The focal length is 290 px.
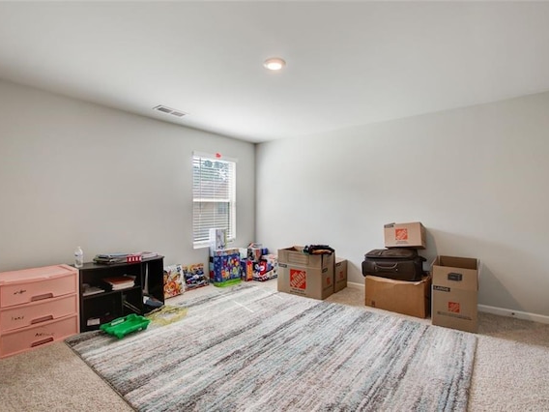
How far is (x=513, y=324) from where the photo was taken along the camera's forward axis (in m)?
2.92

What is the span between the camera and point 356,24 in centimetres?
187

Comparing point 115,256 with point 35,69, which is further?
point 115,256

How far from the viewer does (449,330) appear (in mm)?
2780

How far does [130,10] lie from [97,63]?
0.90 metres

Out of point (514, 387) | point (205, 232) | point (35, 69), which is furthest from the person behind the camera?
point (205, 232)

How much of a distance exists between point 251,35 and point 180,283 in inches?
127

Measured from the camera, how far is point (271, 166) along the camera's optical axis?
526 centimetres

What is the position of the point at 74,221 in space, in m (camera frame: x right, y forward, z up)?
(-2.20, 3.23, -0.18)

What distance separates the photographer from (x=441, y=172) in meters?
3.55

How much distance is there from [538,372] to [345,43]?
2811mm

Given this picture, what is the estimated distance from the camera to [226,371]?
84.7 inches

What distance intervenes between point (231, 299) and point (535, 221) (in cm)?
358

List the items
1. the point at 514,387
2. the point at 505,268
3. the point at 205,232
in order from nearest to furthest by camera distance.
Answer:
the point at 514,387, the point at 505,268, the point at 205,232

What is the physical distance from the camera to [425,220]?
3.66 metres

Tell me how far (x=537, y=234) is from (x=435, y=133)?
1551mm

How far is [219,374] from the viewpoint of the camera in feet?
6.95

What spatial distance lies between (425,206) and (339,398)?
269 cm

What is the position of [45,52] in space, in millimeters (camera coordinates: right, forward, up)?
(-1765, 2269, 1185)

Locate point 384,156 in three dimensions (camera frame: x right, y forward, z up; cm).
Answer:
(155, 400, 70)

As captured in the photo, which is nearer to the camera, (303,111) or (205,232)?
(303,111)

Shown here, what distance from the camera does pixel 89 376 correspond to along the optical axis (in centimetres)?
212
